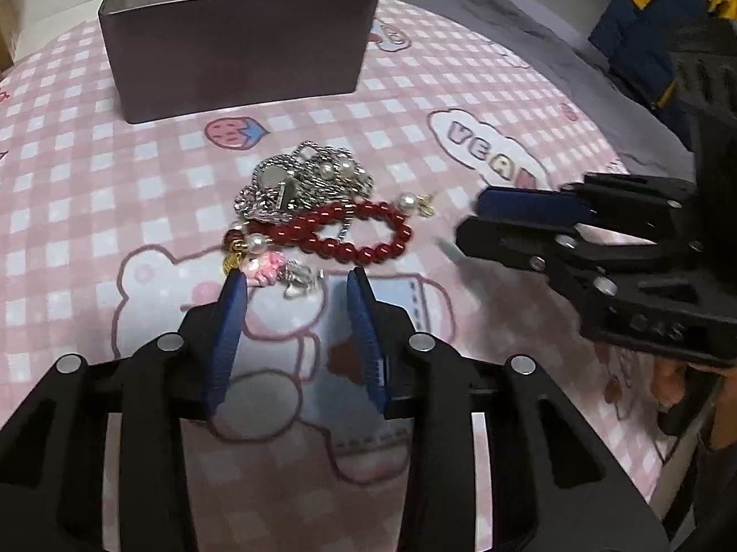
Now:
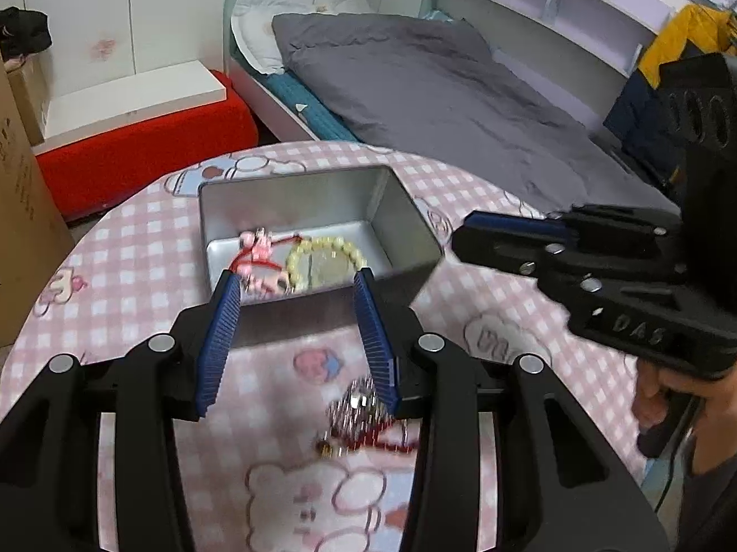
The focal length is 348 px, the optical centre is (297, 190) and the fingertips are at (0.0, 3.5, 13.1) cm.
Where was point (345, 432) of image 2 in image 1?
[268, 220]
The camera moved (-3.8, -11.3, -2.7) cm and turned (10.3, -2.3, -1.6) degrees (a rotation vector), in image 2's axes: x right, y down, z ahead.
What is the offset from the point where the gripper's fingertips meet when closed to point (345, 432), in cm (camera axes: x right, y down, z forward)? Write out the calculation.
In image 1: (268, 220)
Lens distortion: too large to triangulate
Depth by eye ≈ 17.1 cm
Right of the camera ≈ 2.9 cm
Down from the camera ≈ 14.7 cm
Offset = (right, down, depth) - fingertips = (2.9, 14.7, 17.1) - (0.0, 3.5, 13.1) = (2.9, 11.2, 4.0) cm
Is that point where the fingertips would close? no
